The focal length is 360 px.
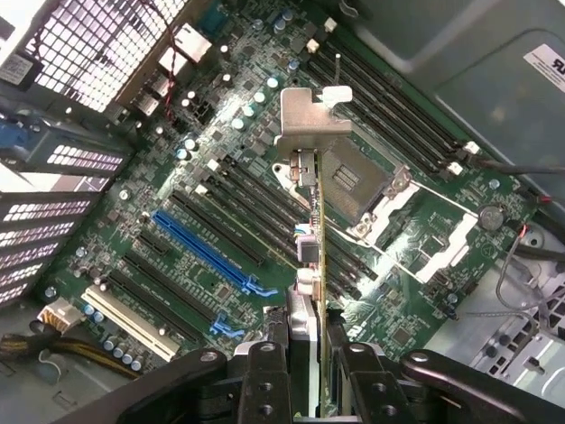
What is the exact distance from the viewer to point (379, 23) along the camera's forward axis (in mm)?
256

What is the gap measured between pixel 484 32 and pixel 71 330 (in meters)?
0.347

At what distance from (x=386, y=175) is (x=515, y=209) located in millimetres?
115

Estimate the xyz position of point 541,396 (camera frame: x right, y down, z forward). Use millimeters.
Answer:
(163, 116, 219)

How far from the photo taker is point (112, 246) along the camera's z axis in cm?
28.6

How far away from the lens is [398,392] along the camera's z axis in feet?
0.264

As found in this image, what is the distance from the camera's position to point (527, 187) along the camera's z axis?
0.939ft

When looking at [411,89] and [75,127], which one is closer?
[75,127]

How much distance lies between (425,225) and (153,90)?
0.238 metres

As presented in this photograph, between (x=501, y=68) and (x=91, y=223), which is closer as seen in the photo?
(x=501, y=68)

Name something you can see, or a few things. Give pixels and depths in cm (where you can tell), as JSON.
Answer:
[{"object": "green motherboard", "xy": [205, 188], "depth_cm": 26.5}, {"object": "gpu", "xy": [308, 232]}]

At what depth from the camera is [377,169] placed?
0.931 feet

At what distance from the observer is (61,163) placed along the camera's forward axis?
0.202 meters

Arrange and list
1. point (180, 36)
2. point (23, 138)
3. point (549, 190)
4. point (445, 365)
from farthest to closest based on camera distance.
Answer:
1. point (549, 190)
2. point (180, 36)
3. point (23, 138)
4. point (445, 365)

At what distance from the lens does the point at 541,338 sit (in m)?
0.226

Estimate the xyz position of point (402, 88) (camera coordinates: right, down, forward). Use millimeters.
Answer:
(97, -99, 285)

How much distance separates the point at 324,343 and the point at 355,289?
156 millimetres

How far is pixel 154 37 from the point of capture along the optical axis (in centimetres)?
23.7
